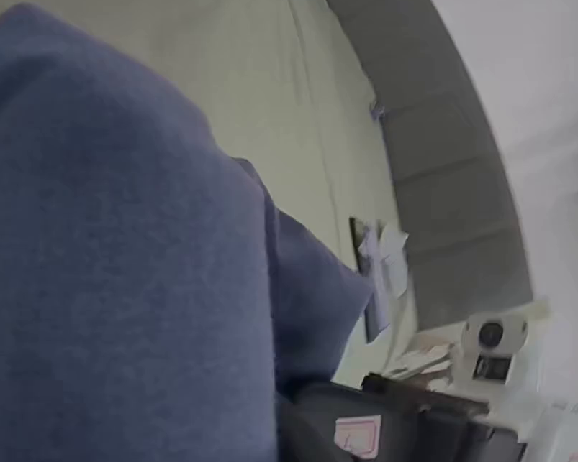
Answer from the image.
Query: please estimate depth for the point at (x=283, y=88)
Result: Approx. 0.398m
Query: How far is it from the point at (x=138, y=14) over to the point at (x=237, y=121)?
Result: Approx. 0.105m
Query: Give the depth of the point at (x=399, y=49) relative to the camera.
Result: Approx. 0.970m
